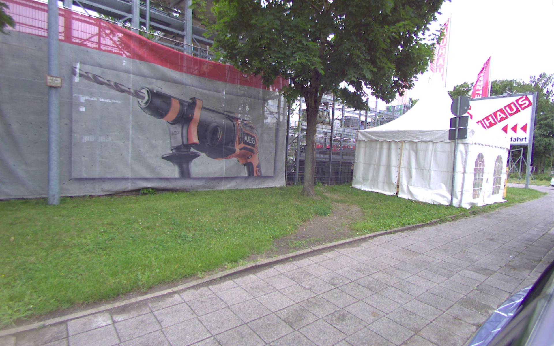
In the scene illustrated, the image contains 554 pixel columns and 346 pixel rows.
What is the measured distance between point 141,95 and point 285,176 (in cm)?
544

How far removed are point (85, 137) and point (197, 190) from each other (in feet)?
10.0

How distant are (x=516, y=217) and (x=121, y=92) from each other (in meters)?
11.0

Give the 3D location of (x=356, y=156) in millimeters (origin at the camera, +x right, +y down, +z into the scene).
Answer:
(3403, -518, 11737)

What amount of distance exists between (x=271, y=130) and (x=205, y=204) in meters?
4.56

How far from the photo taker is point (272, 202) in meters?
7.00

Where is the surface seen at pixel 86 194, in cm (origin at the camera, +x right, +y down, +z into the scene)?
(-440, 57, 677)

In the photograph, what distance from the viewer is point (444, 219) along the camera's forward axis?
6.95 m

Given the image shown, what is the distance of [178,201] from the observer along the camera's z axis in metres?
6.59

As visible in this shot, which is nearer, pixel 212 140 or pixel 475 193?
pixel 212 140

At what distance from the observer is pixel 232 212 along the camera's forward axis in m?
5.94

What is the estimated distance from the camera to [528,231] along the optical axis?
6313 millimetres

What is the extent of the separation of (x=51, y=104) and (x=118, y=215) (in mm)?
2715

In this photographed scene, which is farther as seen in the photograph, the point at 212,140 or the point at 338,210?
the point at 212,140

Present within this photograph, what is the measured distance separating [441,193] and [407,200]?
1.19 metres

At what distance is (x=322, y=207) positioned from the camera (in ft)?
23.0

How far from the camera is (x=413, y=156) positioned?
9886 millimetres

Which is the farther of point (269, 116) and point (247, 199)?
point (269, 116)

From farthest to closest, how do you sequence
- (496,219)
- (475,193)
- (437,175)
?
(475,193), (437,175), (496,219)

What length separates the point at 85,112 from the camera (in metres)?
6.65

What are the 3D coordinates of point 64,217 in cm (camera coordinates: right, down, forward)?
(-351, 78, 481)

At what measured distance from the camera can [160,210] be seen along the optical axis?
212 inches

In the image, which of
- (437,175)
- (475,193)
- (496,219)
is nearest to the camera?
(496,219)
